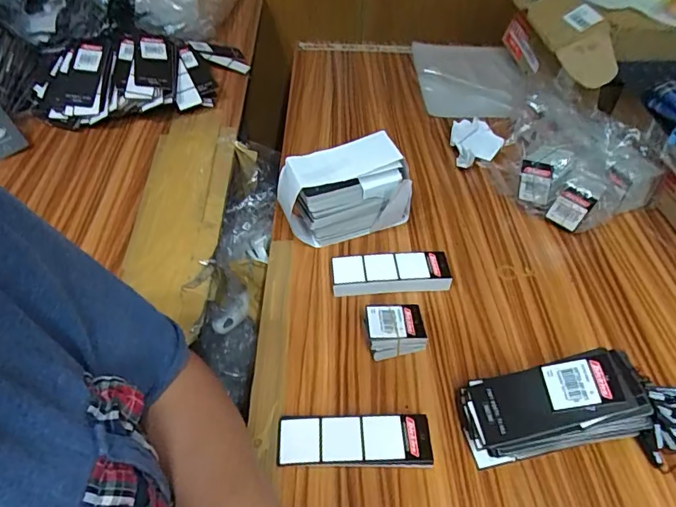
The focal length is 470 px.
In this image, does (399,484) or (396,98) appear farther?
(396,98)

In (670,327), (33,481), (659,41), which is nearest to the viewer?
(33,481)

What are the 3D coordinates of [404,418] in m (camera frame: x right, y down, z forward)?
(0.054, 0.135, 0.386)

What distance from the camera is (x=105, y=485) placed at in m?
0.21

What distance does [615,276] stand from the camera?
19.72 inches

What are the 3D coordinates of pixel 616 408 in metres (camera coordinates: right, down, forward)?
(0.198, 0.111, 0.336)

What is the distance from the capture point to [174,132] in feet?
2.22

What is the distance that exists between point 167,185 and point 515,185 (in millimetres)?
442

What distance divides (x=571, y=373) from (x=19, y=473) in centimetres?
35.0

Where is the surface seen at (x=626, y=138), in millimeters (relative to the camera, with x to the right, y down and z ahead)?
(342, -136, 560)

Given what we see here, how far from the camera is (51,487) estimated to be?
0.615 feet

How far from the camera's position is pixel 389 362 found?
0.44 m

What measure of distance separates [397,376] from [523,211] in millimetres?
277

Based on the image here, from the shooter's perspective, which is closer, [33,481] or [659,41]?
[33,481]

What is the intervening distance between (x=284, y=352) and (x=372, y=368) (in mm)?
84

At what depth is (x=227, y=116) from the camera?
0.72 m

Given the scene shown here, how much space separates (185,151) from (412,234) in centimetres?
33.8

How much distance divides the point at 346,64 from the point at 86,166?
0.45 metres

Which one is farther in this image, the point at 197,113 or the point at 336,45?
the point at 336,45

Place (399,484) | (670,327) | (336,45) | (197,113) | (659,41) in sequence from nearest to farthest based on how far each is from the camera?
1. (399,484)
2. (670,327)
3. (659,41)
4. (197,113)
5. (336,45)

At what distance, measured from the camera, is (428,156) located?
646 mm

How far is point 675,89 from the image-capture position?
49.8cm

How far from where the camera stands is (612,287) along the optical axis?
0.49 meters
